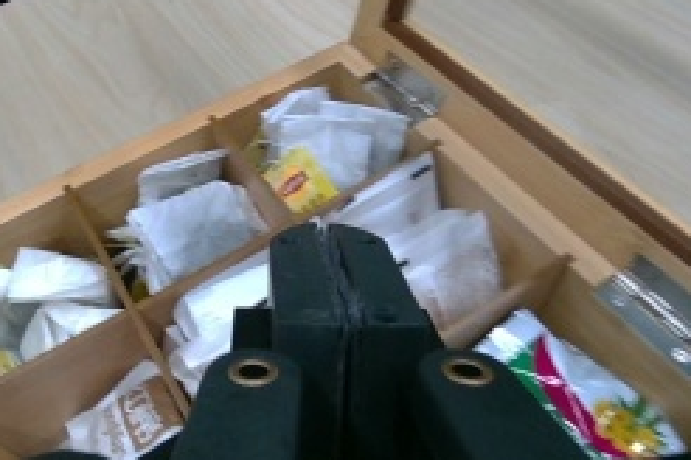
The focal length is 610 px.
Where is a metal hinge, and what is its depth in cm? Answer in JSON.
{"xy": [672, 321], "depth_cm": 19.6}
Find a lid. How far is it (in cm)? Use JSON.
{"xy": [681, 99], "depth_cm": 35.5}
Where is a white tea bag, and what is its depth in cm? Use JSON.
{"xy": [66, 318], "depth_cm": 23.6}
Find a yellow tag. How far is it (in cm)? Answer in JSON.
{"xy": [301, 183], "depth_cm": 26.2}
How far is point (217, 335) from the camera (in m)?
0.221
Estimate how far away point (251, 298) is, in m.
0.229
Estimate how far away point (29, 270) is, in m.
0.244
